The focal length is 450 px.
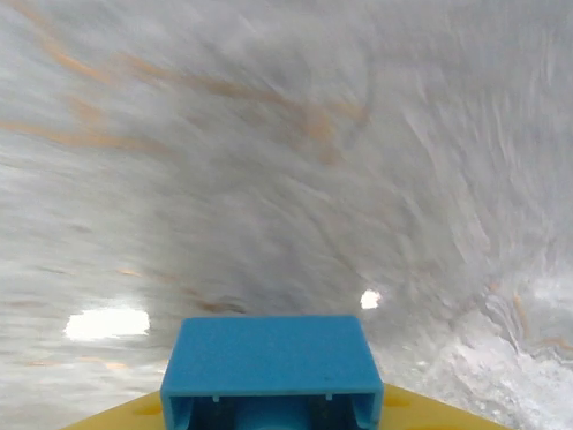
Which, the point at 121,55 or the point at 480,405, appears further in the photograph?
the point at 480,405

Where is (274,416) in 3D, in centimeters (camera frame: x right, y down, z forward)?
(-0.2, 3.1, 6.8)

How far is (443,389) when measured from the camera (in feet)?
0.40

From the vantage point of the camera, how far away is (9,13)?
0.297 ft

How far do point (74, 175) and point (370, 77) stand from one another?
69 mm

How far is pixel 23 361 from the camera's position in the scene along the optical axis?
0.11 m

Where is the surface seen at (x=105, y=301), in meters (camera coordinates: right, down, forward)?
(-0.044, 0.021, 0.107)

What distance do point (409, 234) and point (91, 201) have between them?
0.07 m

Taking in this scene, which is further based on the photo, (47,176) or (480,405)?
(480,405)

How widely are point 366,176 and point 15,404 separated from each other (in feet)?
0.35

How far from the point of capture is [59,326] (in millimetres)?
107

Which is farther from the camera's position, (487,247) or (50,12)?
(487,247)

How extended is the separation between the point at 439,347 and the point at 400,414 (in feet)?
0.16

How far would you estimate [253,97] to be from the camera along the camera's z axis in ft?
0.33

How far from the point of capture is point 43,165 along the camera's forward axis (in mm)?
98

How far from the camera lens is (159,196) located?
0.10 metres

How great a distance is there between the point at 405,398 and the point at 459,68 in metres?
0.07

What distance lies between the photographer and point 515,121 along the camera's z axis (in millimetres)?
106

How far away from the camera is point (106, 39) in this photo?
0.307ft

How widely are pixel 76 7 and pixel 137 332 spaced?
7.4 cm

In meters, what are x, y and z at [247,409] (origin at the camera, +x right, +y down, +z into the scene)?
(-0.006, 0.031, 0.070)
